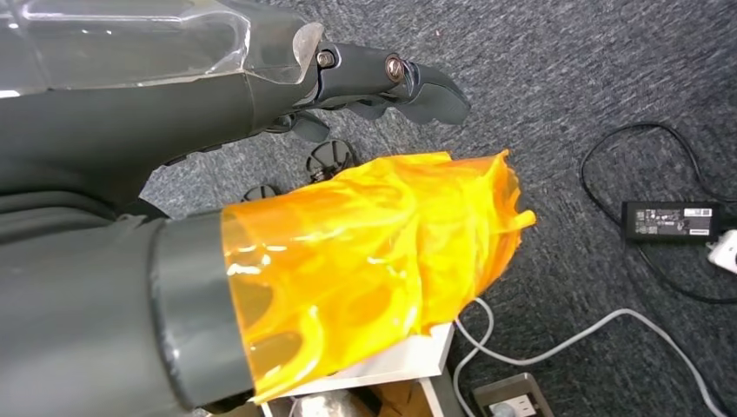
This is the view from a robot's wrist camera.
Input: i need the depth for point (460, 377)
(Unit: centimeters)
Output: 68.6 cm
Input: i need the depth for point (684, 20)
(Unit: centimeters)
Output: 50.5 cm
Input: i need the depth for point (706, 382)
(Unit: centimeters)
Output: 55.8 cm
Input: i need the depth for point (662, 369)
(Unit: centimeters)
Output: 57.5 cm
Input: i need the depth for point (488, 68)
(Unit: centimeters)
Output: 60.0 cm
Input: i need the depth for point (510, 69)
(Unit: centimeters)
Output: 58.9 cm
